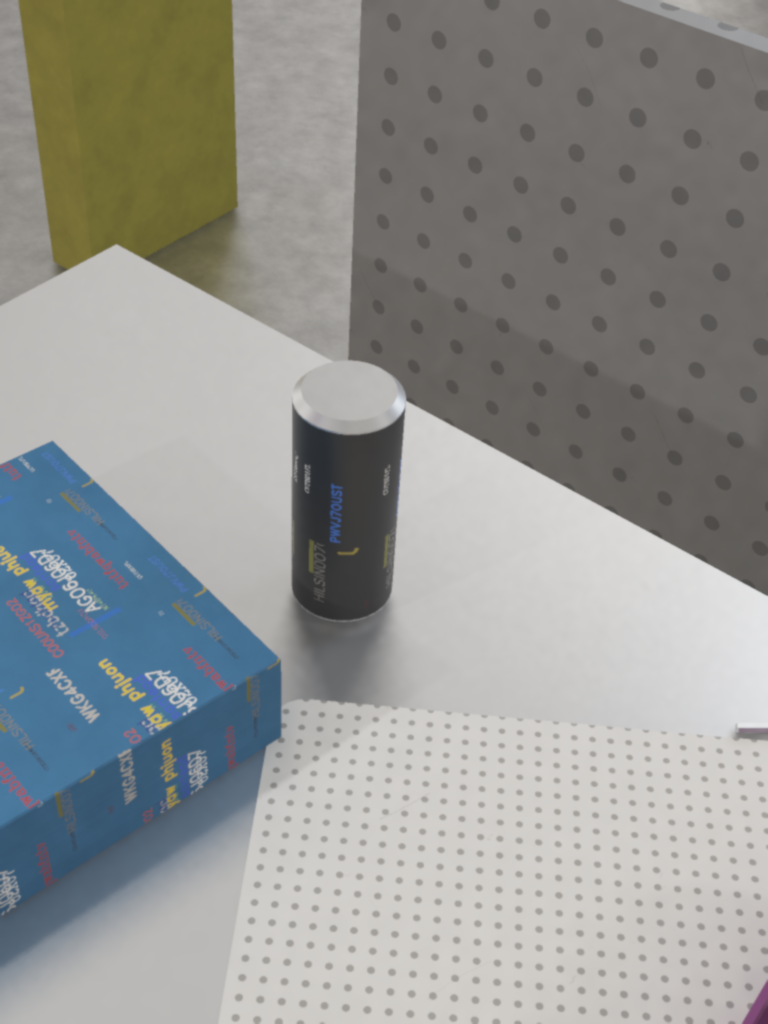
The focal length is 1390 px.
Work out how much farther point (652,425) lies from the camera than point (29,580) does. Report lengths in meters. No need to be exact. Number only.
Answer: 0.46
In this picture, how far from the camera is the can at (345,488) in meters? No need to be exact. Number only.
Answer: 0.65
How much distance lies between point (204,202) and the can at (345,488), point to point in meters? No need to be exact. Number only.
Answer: 2.14
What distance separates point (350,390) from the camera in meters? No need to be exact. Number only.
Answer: 0.64
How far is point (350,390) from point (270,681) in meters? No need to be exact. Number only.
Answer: 0.14
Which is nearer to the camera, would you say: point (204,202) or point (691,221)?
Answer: point (691,221)
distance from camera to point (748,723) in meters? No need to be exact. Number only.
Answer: 0.68
